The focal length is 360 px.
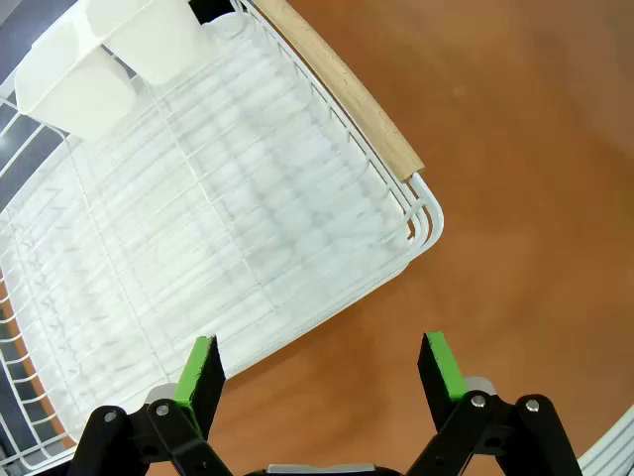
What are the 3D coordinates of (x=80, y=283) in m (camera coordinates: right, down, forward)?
(-0.253, 0.043, 0.327)

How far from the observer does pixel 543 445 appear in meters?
0.071

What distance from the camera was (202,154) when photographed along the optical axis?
1.062 ft

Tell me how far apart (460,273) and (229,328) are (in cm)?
20.3

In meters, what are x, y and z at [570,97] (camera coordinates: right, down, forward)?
(0.264, -0.152, 0.286)

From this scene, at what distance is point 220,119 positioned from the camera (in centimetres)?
32.6

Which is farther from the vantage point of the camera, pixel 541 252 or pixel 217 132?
pixel 217 132

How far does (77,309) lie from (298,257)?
0.251m

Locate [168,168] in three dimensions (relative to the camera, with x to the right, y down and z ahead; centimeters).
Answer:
(-14.5, -7.4, 32.7)

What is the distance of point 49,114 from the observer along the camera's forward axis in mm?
217

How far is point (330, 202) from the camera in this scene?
11.95 inches

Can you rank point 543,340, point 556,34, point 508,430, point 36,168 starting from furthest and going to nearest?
1. point 36,168
2. point 556,34
3. point 543,340
4. point 508,430

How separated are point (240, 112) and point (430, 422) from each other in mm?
329

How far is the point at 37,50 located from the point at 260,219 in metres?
0.253

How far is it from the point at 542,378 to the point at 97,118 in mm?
464

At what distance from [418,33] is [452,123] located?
0.107 meters

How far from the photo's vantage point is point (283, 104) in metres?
0.319

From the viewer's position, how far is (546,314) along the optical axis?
26.9 cm

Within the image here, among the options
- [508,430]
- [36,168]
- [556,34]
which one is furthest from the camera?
[36,168]

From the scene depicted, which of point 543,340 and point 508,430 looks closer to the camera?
point 508,430

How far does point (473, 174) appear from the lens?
0.291 meters

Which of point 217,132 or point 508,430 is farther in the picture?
point 217,132

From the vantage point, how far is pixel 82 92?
22.6 cm
